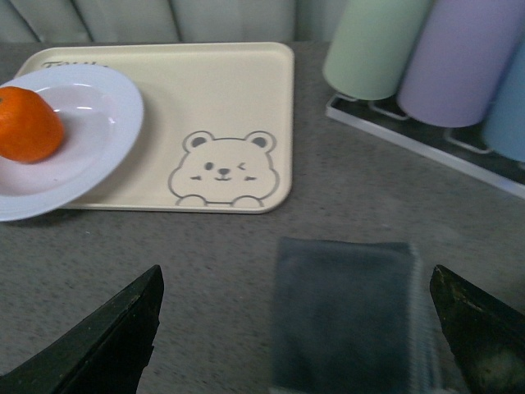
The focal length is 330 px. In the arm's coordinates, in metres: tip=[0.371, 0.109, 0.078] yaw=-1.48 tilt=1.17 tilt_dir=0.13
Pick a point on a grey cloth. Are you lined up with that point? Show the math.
Grey cloth: at (350, 320)
Going straight down, the gripper lands at: (292, 372)
Error right in the image ≈ 0.046 m
Error up in the image ≈ 0.035 m
Image right, in the arm's axes = (cos(yaw), sin(yaw)) = (cos(-1.48), sin(-1.48)) = (0.091, -0.996)
Image up, in the arm's axes = (-sin(yaw), cos(yaw)) = (0.996, 0.091)
Move = error right × image right + error up × image up = 0.046 × (0.091, -0.996) + 0.035 × (0.996, 0.091) = (0.039, -0.043) m
Goal = tip + move = (0.371, 0.109) + (0.039, -0.043) = (0.410, 0.066) m
Length of the move = √(0.039² + (-0.043)²) = 0.058 m
Lined up (within 0.02 m)? 0.058 ≥ 0.02, so no
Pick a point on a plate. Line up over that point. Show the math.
Plate: at (97, 102)
Going straight down, the gripper lands at: (292, 372)
Error right in the image ≈ -0.235 m
Error up in the image ≈ 0.305 m
Image right, in the arm's axes = (cos(yaw), sin(yaw)) = (cos(-1.48), sin(-1.48)) = (0.091, -0.996)
Image up, in the arm's axes = (-sin(yaw), cos(yaw)) = (0.996, 0.091)
Move = error right × image right + error up × image up = -0.235 × (0.091, -0.996) + 0.305 × (0.996, 0.091) = (0.282, 0.262) m
Goal = tip + move = (0.371, 0.109) + (0.282, 0.262) = (0.653, 0.371) m
Length of the move = √(0.282² + 0.262²) = 0.385 m
Already lined up (within 0.02 m)? 0.385 ≥ 0.02, so no
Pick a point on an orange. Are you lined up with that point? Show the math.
Orange: at (31, 129)
Going straight down, the gripper lands at: (292, 372)
Error right in the image ≈ -0.257 m
Error up in the image ≈ 0.213 m
Image right, in the arm's axes = (cos(yaw), sin(yaw)) = (cos(-1.48), sin(-1.48)) = (0.091, -0.996)
Image up, in the arm's axes = (-sin(yaw), cos(yaw)) = (0.996, 0.091)
Move = error right × image right + error up × image up = -0.257 × (0.091, -0.996) + 0.213 × (0.996, 0.091) = (0.189, 0.275) m
Goal = tip + move = (0.371, 0.109) + (0.189, 0.275) = (0.560, 0.384) m
Length of the move = √(0.189² + 0.275²) = 0.334 m
Lined up (within 0.02 m)? 0.334 ≥ 0.02, so no
